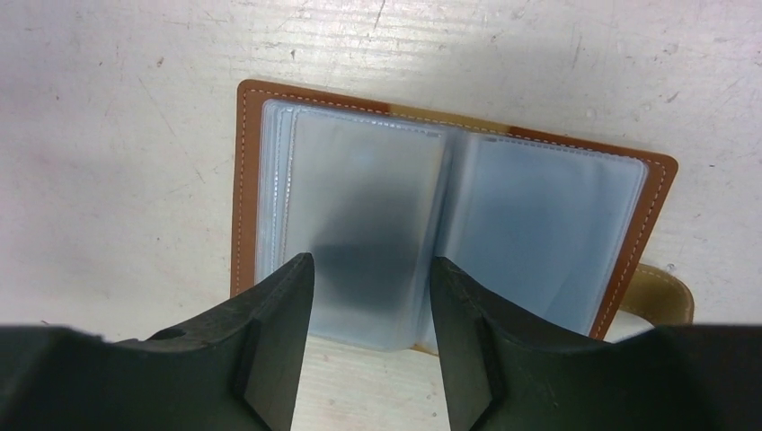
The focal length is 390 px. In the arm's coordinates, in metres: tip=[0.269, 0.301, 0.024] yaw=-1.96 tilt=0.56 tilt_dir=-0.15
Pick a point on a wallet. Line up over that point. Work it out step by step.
Wallet: pixel (379, 184)
Where the gripper would land: (371, 258)
Gap right in the image ~ 0.003 m
Gap up in the image ~ 0.029 m
Image right, in the arm's axes = (cos(yaw), sin(yaw)) = (cos(-1.96), sin(-1.96)) = (-0.379, -0.925)
Image up, in the arm's axes = (-sin(yaw), cos(yaw)) = (0.925, -0.379)
Move = gap right * image right + gap up * image up = 0.003 * (-0.379, -0.925) + 0.029 * (0.925, -0.379) = (0.026, -0.014) m
Target = tip + move = (0.269, 0.301) + (0.026, -0.014) = (0.295, 0.287) m
Length of the move = sqrt(0.026**2 + (-0.014)**2) = 0.030 m
Already lined up (within 0.02 m)? 0.030 >= 0.02, so no
